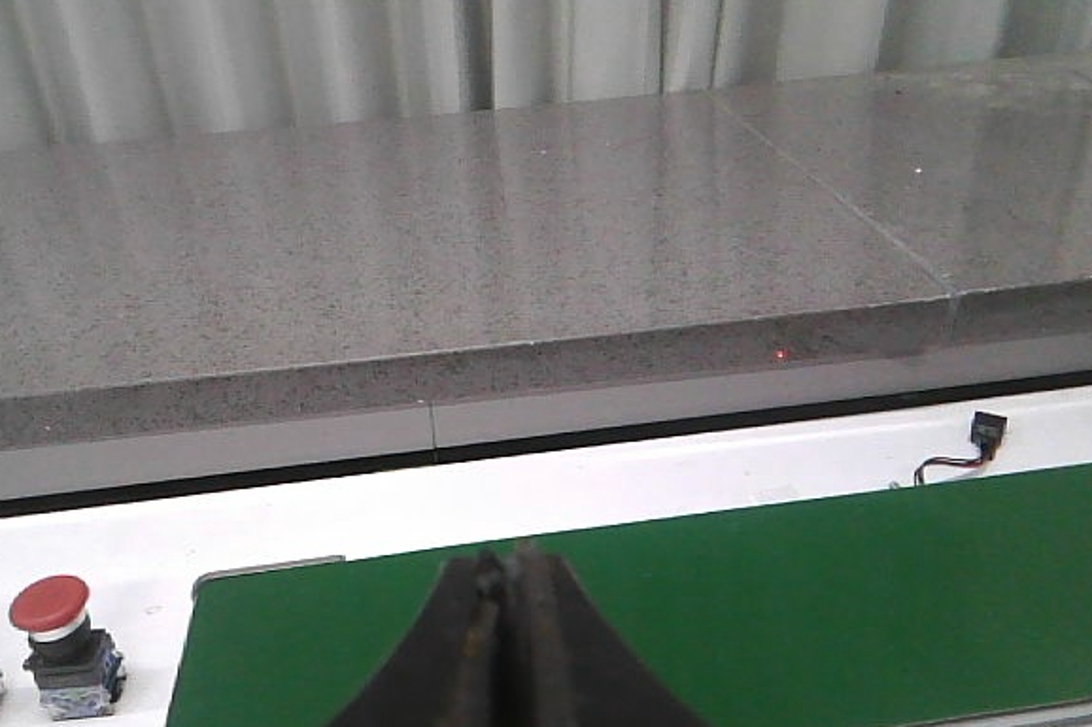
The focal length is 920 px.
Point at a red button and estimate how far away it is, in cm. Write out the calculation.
Location: (50, 605)
Endpoints: (12, 604), (84, 604)
Size in pixels = 84 - 12 = 72 px
True size ≈ 3.7 cm
Depth = focal length · true size / size in pixels = 920 · 3.7 / 72 = 47.3 cm
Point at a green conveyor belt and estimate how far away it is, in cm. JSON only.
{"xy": [898, 607], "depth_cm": 43.6}
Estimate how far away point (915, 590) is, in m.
0.45
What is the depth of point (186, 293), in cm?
74.0
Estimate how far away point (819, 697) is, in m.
0.40
